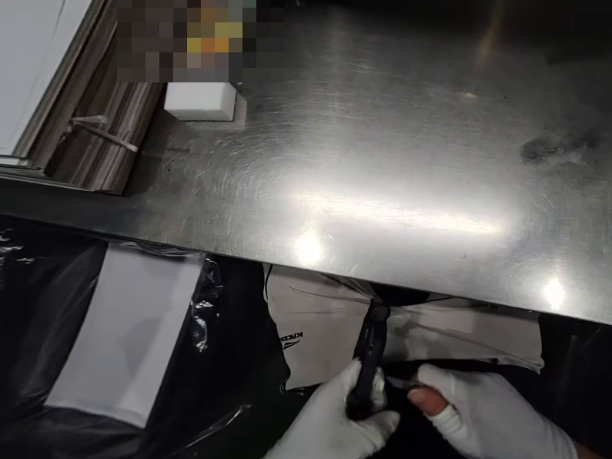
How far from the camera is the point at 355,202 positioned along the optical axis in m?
0.265

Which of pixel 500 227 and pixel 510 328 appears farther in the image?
pixel 510 328

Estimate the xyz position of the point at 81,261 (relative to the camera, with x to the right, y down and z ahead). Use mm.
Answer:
(-444, 91, 691)

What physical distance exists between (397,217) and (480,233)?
88mm

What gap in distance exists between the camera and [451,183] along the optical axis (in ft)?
0.768

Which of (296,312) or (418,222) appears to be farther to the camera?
(296,312)

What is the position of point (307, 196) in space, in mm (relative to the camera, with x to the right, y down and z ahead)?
(2, -47, 283)

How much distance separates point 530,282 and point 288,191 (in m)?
0.281

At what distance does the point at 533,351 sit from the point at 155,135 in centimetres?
62.9

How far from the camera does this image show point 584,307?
0.573 ft

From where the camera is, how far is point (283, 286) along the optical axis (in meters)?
0.424

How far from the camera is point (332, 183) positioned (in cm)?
27.7

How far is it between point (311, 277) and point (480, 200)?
0.294 meters

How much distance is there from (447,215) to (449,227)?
0.016 m

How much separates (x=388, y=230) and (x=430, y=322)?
0.230 meters

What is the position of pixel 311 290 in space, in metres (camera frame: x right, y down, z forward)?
(0.009, 0.126, 0.408)

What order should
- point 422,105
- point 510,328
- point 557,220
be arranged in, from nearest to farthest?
point 557,220 → point 422,105 → point 510,328

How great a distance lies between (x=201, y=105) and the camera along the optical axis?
1.025ft

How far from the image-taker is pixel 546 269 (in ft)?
0.623

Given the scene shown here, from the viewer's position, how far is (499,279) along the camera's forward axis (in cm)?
20.4

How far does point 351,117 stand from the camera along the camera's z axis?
0.930 feet

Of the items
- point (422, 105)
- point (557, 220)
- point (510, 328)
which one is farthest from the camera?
point (510, 328)

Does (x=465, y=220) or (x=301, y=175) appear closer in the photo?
(x=465, y=220)
